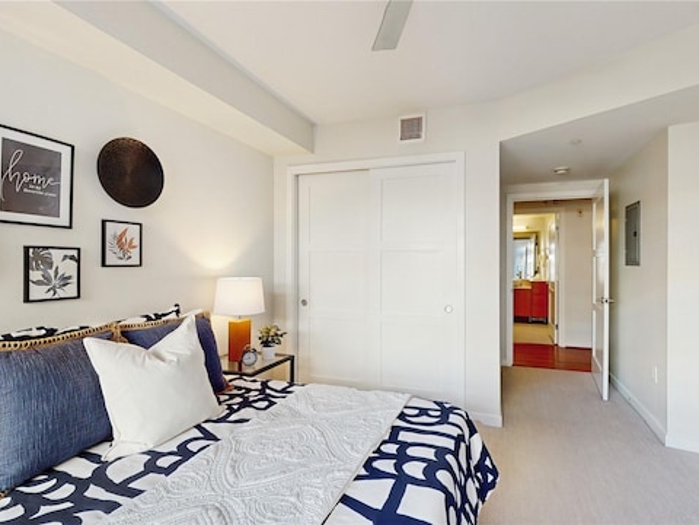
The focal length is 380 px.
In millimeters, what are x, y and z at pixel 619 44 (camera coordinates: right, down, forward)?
(1517, -1220, 1967)

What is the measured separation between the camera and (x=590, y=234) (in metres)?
5.33

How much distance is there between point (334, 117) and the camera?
3225 millimetres

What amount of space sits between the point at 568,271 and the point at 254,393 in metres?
5.16

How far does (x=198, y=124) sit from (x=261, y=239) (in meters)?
1.07

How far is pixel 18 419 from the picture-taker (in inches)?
49.6

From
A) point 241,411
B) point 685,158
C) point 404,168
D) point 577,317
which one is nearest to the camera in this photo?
point 241,411

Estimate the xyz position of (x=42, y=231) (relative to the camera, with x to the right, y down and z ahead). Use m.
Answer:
(-1.38, -0.14, 1.86)

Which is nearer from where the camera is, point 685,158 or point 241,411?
point 241,411

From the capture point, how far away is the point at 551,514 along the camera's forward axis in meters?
1.82

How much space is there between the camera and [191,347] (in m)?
1.72

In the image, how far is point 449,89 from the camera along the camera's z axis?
2.65 m

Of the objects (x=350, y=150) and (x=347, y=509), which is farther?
(x=350, y=150)

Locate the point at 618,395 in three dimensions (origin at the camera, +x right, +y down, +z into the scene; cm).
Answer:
(258, 128, 337)

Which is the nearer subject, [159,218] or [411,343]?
[159,218]

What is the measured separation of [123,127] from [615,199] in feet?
13.9

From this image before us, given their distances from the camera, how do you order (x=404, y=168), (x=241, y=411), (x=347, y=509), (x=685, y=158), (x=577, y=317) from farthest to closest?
(x=577, y=317) > (x=404, y=168) > (x=685, y=158) > (x=241, y=411) > (x=347, y=509)

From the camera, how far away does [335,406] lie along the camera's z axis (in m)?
1.75

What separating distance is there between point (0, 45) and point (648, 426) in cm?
443

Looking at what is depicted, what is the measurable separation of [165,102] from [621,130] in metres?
3.03

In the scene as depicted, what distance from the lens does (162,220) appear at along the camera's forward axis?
2477 millimetres

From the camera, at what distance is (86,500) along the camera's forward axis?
115cm

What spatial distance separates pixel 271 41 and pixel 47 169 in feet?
4.21
